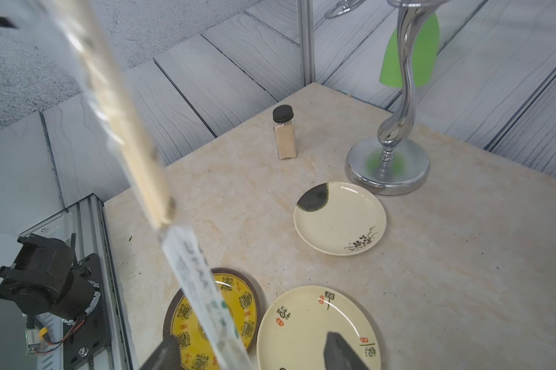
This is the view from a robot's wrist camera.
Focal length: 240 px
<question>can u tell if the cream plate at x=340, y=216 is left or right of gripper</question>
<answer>Right</answer>
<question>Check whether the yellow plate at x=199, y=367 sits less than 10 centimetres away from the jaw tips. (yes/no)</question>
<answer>No</answer>
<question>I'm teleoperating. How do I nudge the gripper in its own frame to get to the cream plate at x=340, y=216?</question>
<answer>Right by 15.0 centimetres, then down by 12.4 centimetres, then forward by 30.9 centimetres</answer>
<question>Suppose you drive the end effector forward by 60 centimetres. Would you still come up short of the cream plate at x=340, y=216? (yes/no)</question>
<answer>No</answer>
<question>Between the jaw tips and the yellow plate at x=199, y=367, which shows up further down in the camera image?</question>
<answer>The yellow plate at x=199, y=367</answer>
